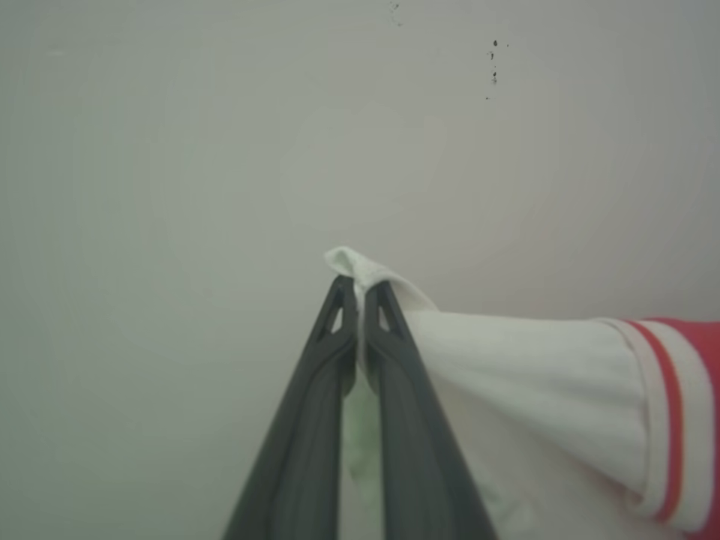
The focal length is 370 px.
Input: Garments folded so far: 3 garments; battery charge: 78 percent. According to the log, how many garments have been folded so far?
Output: 3 garments
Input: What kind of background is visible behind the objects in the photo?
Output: A plain, pale grey surface
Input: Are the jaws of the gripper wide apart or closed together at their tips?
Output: Closed together, pinching fabric
Input: Is the point at (10, 85) less than 20 cm away from where the picture was taken?
Output: no
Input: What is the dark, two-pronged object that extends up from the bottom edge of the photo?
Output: It is a gripper with two dark jaws.
